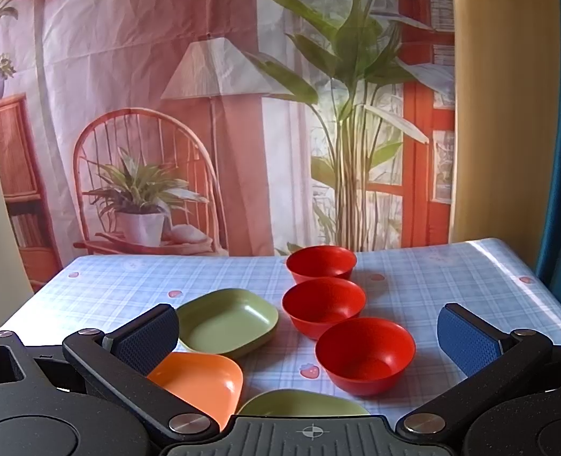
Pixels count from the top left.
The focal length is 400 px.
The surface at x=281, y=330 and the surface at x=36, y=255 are 93.6 centimetres apart.
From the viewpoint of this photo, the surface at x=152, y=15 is 76.5 centimetres away.
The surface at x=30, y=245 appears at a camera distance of 109.5 centimetres.
